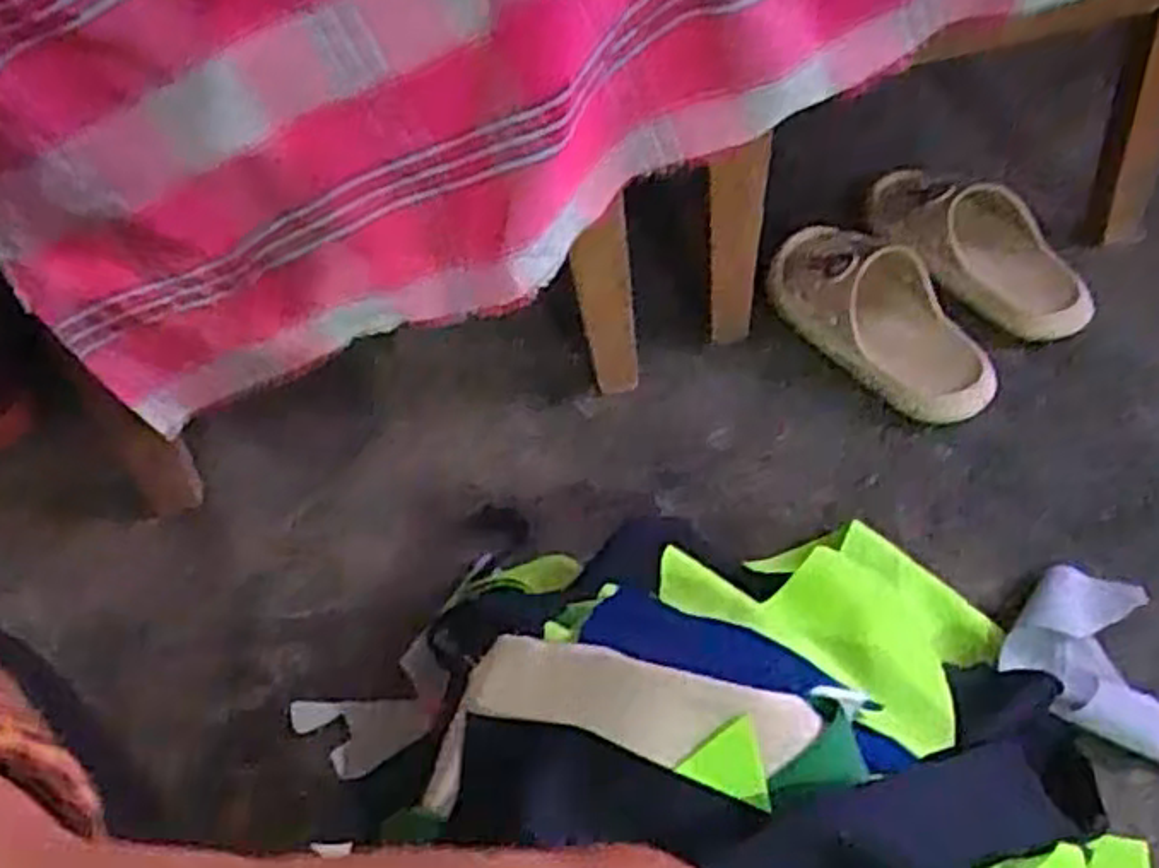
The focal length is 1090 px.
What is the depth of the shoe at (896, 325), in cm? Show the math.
Opposite edges: (786, 238), (992, 400)
Actual span across the view ≈ 20.5 cm
Span in pixels = √((992 - 786)² + (400 - 238)²) = 262 px
Distance from the camera = focal length × actual span / span in pixels = 1090 × 20.5 / 262 = 85.3 cm
